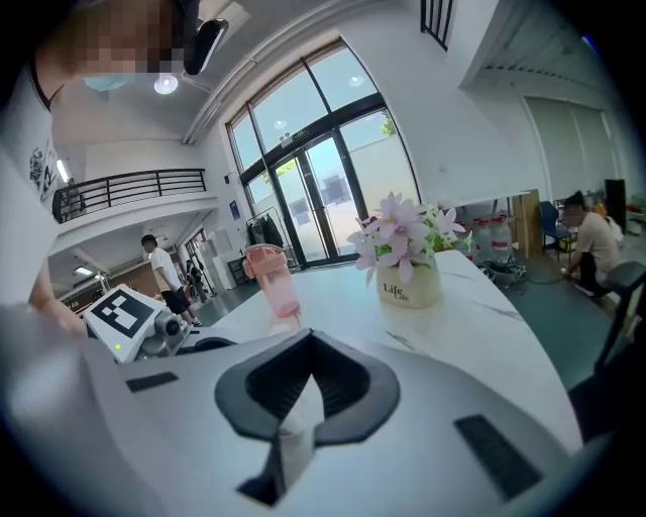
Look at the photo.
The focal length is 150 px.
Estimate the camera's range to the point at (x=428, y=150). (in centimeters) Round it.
It's 150cm away.
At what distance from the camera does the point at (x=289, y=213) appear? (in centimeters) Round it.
Around 313cm.
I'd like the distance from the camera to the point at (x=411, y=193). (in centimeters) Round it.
204cm or so.
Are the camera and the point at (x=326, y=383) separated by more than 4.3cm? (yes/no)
Yes
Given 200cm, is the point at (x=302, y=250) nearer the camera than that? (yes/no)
No
